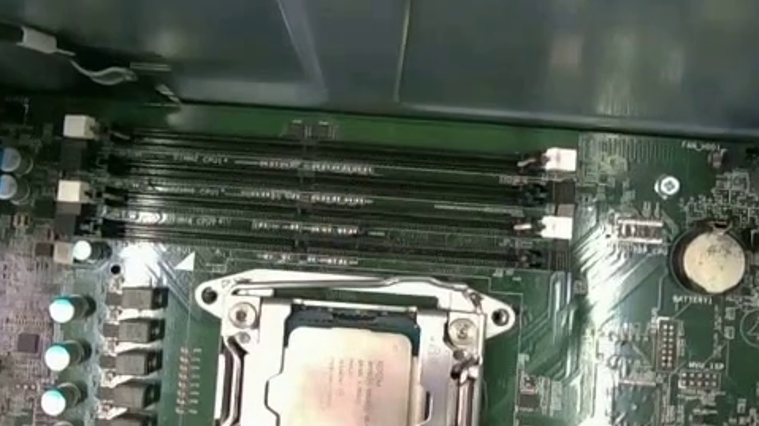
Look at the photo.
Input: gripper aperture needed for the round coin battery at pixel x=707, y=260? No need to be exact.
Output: 24 mm
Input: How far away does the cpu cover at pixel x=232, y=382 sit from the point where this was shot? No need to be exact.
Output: 198 mm
